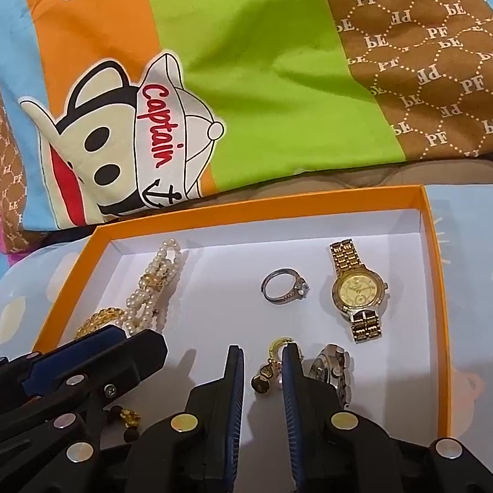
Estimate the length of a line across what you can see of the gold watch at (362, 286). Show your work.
Real size ≈ 2.3 cm
Edges: (333, 302), (380, 277)
Size in pixels = √((380 - 333)² + (302 - 277)²) = 53 px
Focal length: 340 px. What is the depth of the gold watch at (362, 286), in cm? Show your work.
Distance = focal length × real size / size in pixels = 340 × 2.3 / 53 = 14.8 cm
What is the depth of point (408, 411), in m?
0.114
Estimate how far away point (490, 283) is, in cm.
13.1
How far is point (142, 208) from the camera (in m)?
0.298
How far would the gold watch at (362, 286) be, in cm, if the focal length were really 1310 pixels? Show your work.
Distance = focal length × real size / size in pixels = 1310 × 2.3 / 53 = 56.8 cm
